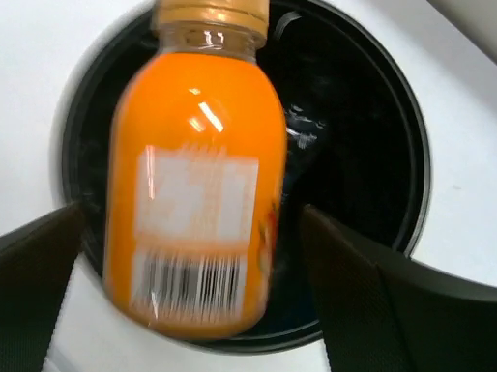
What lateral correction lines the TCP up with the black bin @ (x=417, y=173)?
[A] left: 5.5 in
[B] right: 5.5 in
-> [B] right: 5.5 in
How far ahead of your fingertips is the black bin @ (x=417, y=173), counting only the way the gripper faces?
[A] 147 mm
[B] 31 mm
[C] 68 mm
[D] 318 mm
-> [C] 68 mm
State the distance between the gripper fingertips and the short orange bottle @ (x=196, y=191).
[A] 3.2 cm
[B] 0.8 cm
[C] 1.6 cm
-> [A] 3.2 cm
